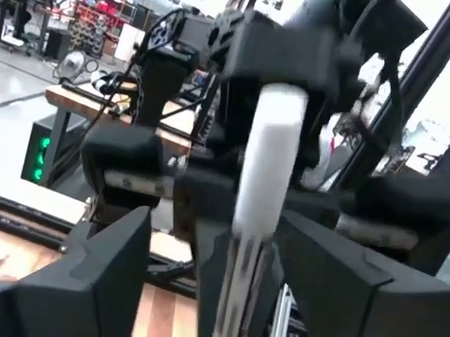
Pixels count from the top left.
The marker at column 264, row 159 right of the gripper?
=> yes
